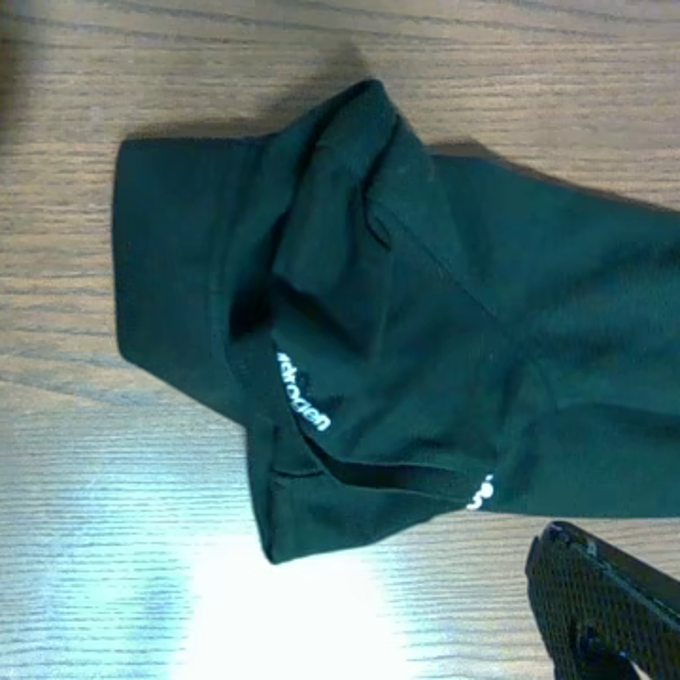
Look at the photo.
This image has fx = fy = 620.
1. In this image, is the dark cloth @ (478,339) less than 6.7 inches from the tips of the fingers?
no
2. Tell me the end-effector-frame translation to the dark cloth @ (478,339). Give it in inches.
The fingertips will meet the dark cloth @ (478,339) after a gripper-frame move of 4.5 inches to the right, 2.7 inches down and 8.7 inches forward.
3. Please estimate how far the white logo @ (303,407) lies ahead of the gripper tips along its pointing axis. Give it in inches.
The gripper's remaining advance to be level with the white logo @ (303,407) is 6.7 inches.
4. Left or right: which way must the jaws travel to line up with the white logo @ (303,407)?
With respect to the fingers, the white logo @ (303,407) is located on the right.
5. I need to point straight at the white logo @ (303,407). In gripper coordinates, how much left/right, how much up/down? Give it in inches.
The alignment correction needed for the white logo @ (303,407) in the tool frame is 0.8 inches to the right and 3.1 inches down.
